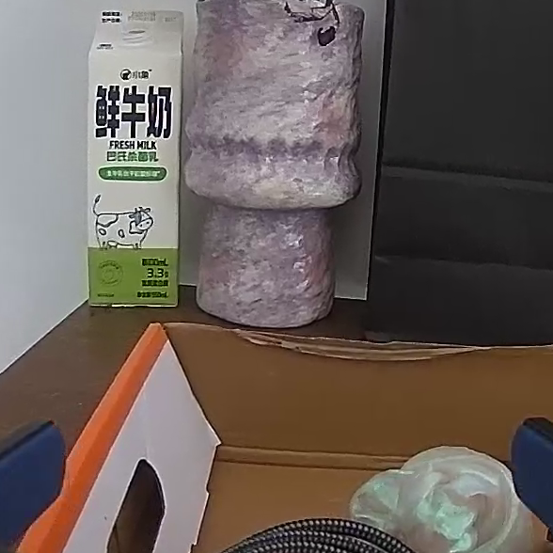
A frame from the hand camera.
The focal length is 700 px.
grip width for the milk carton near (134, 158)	70 millimetres
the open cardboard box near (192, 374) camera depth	327 millimetres
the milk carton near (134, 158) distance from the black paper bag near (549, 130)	304 millimetres
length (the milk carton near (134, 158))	233 millimetres
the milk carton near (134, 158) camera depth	520 millimetres
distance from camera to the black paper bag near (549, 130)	464 millimetres
